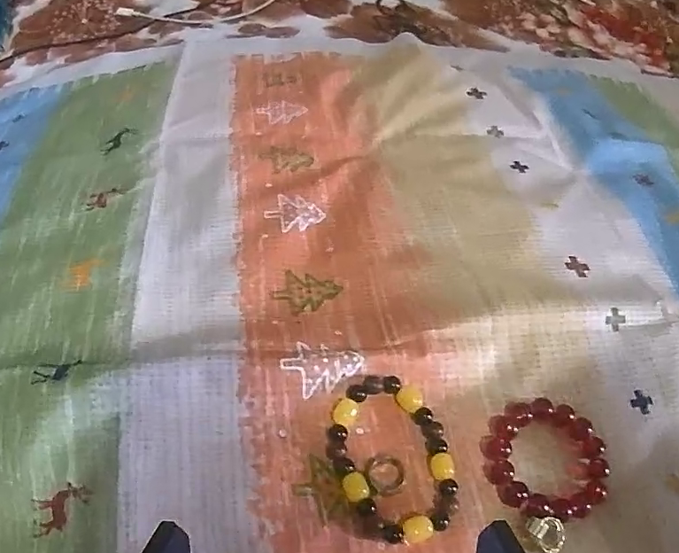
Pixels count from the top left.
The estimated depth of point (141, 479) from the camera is 234 millimetres.
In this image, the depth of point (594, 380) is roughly 296 millimetres.
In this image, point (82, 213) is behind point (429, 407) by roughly 87 millimetres.
